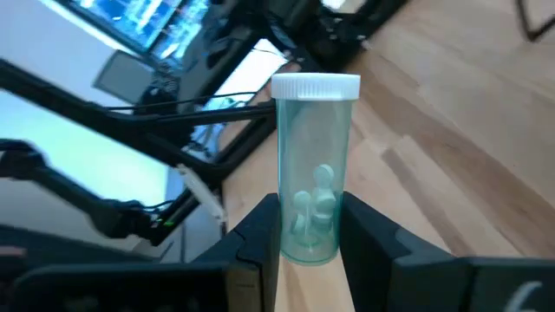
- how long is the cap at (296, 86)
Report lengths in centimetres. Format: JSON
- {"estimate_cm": 2.6}
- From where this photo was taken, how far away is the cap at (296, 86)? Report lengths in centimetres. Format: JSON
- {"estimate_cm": 8.2}
